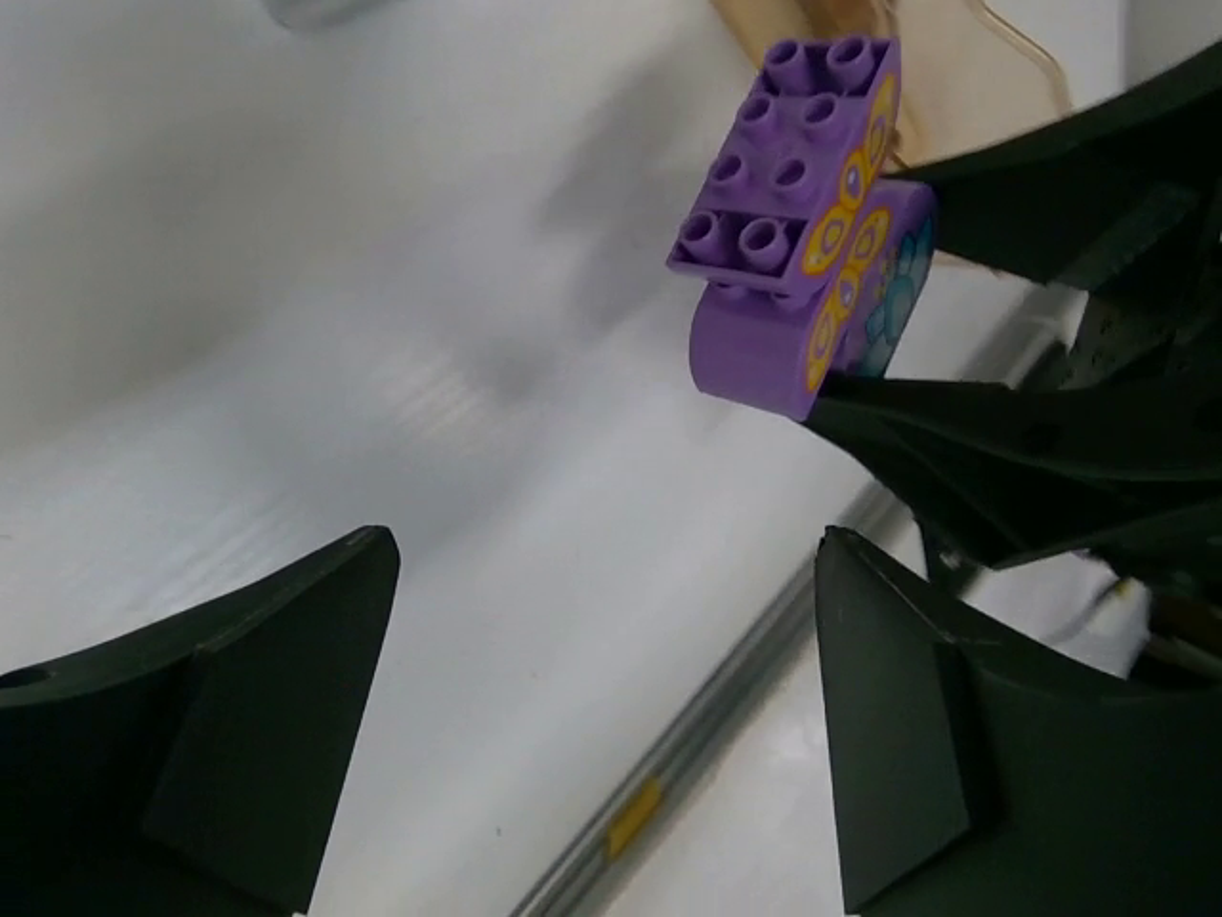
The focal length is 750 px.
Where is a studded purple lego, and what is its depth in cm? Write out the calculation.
Pixel: (799, 161)
Edges: (743, 284), (851, 36)
Size in pixels = √((851 − 743)² + (284 − 36)²) = 270 px
Physical size ≈ 6.3 cm
Depth = focal length × physical size / size in pixels = 750 × 6.3 / 270 = 17.5 cm
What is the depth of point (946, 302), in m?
0.413
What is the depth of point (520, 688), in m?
0.278
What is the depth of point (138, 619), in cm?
18.8
